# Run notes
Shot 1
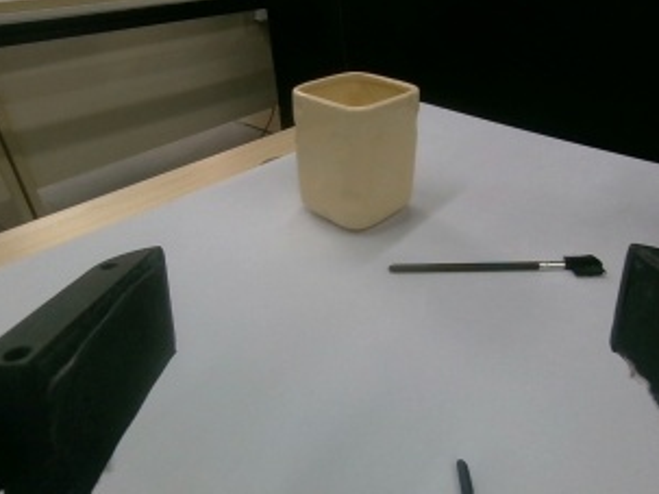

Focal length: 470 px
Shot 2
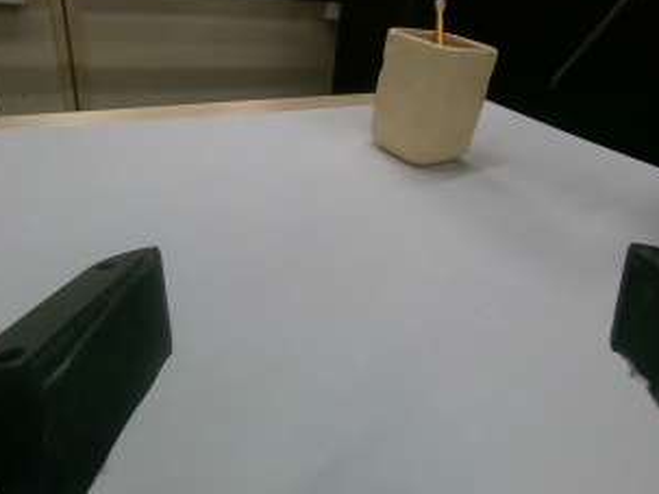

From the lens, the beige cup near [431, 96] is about 41cm away.
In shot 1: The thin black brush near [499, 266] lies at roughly 36cm from the camera.
